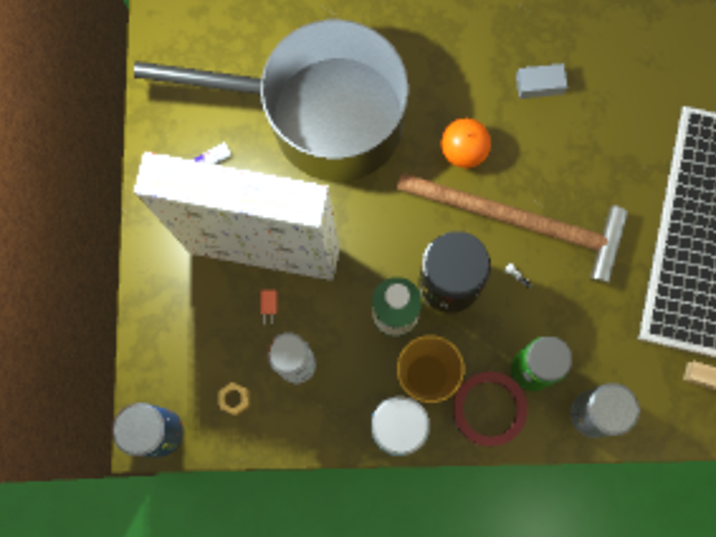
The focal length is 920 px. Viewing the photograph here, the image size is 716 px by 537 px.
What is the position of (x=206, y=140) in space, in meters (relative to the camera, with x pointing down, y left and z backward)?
(-0.187, 0.220, -1.365)

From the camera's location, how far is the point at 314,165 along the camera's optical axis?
1.286 meters

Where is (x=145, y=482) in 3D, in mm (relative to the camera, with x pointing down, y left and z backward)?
(500, 493, -2157)

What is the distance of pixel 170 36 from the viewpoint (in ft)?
4.596

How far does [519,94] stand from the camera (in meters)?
1.360

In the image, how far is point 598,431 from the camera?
3.814ft

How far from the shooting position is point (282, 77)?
4.415ft

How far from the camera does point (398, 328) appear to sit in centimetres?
121.4

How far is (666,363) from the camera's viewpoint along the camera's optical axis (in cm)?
127.9

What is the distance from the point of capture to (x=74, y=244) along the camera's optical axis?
160.9 centimetres

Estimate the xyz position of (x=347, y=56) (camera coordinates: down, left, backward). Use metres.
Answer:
(-0.314, 0.013, -1.375)

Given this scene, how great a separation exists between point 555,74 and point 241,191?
0.559 m

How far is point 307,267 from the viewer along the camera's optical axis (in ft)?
4.125
